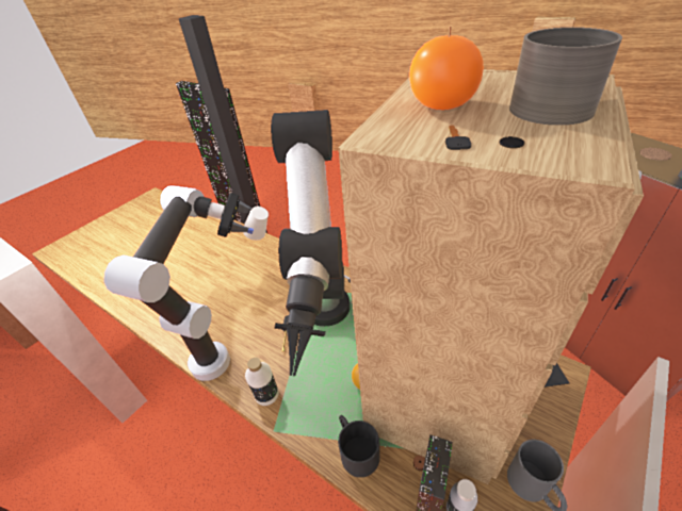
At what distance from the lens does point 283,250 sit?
72.8 cm

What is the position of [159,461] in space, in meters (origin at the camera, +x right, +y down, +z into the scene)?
(-0.847, 0.962, 1.749)

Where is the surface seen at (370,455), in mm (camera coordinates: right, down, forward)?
(63, 427, 801)

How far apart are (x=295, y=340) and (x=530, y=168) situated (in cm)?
47.8

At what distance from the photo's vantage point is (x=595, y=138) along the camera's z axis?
37.4 centimetres

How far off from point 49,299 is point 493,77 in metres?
1.656

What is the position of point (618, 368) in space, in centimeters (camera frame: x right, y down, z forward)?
(131.5, 53.7, 177.6)

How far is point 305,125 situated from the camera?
0.767 metres

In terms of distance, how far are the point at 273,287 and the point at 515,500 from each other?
2.710 feet

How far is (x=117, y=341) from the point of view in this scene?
7.589 feet

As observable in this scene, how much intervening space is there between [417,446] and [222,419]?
1400 mm

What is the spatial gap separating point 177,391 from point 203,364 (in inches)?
49.85

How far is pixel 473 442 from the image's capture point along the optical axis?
666mm

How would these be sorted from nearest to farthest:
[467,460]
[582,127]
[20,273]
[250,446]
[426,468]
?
[582,127]
[426,468]
[467,460]
[20,273]
[250,446]

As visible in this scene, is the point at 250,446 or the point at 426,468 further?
the point at 250,446

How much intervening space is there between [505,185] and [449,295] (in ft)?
0.544

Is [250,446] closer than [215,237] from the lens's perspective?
No

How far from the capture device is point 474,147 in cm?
38.1

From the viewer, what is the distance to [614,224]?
327 mm

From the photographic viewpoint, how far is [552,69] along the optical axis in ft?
1.231

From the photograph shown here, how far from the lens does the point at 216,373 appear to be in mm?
966

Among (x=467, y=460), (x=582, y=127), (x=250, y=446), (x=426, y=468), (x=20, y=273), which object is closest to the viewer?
(x=582, y=127)

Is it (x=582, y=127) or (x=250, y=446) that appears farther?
(x=250, y=446)
